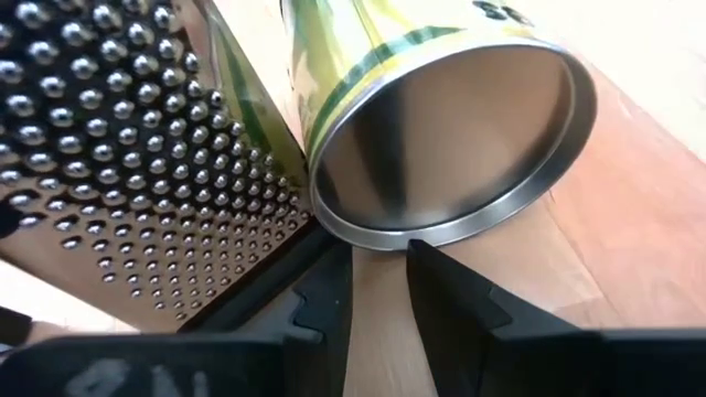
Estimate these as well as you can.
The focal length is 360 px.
If x-coordinates increased from the right edge toward the left edge, would the green-labelled can at (386, 65) have a lower x-coordinate than the perforated metal grater at (156, 200)?
A. no
B. yes
B. yes
If the perforated metal grater at (156, 200) were turned to face toward the green-labelled can at (386, 65), which way would it face in the image, left or right?
A. right
B. left
A. right
